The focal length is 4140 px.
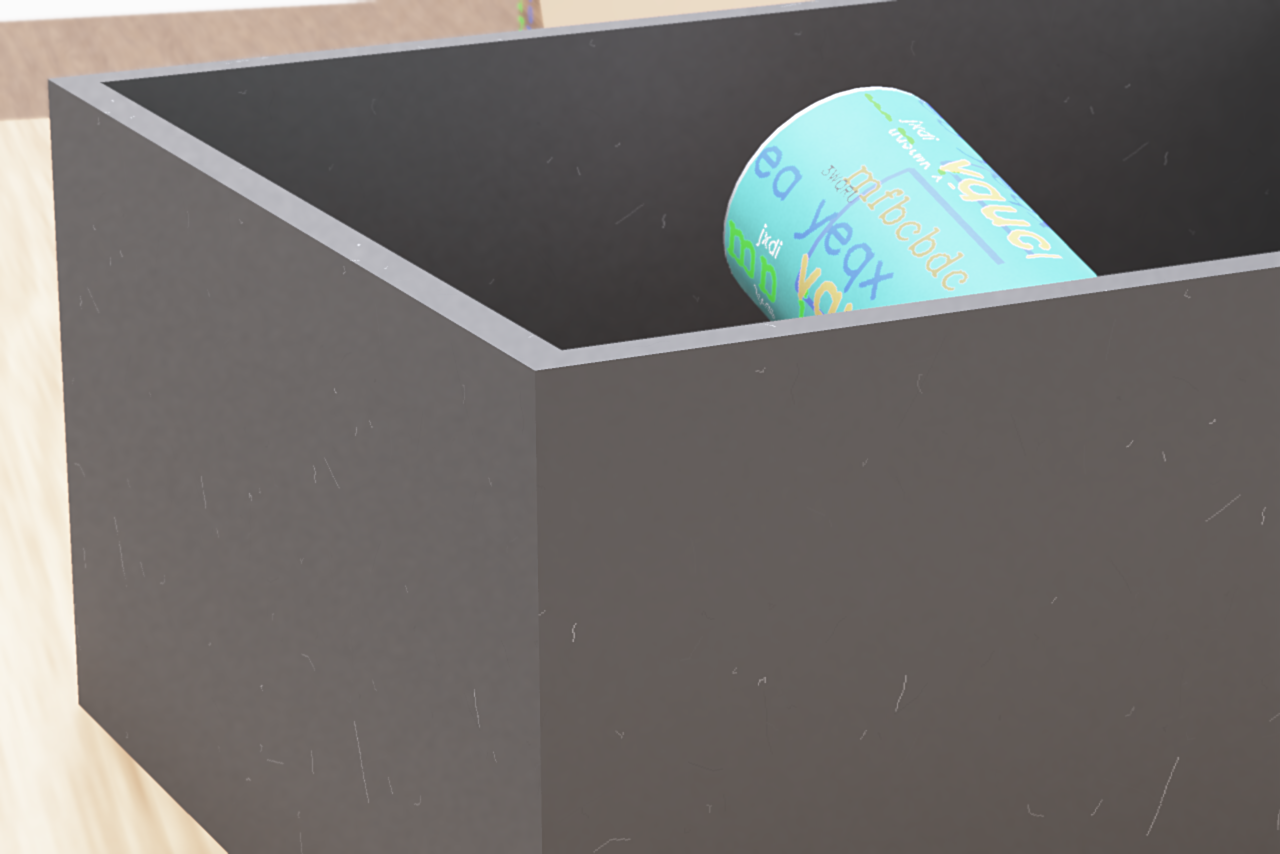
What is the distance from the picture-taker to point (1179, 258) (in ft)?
3.965

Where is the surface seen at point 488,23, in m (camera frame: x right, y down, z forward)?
(-0.202, -0.539, 5.531)

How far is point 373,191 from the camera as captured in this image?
1090 millimetres

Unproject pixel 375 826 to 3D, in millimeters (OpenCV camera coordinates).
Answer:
(-58, 88, 908)

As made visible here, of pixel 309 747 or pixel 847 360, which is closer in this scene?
pixel 847 360

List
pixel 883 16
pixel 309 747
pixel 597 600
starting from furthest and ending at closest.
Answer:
pixel 883 16, pixel 309 747, pixel 597 600

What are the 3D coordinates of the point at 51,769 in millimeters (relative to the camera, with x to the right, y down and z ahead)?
(-150, 88, 1058)

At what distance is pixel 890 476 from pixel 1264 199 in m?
0.410

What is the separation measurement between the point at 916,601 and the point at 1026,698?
1.46 inches

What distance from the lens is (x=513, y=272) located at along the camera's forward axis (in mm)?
1114

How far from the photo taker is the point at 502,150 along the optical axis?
3.619 ft

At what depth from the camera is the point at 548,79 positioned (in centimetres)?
110.4

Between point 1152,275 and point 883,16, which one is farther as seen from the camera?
point 883,16

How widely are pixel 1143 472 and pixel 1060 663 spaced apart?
4.4 cm

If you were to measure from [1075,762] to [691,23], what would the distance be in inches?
12.27

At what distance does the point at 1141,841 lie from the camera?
88.9cm

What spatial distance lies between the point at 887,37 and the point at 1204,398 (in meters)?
0.302

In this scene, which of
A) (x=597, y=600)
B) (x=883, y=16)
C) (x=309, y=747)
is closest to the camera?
(x=597, y=600)

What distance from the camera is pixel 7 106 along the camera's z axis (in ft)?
16.603

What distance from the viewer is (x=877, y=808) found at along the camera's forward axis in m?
0.857

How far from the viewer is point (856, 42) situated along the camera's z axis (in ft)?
3.747

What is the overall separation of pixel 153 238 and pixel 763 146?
153 mm
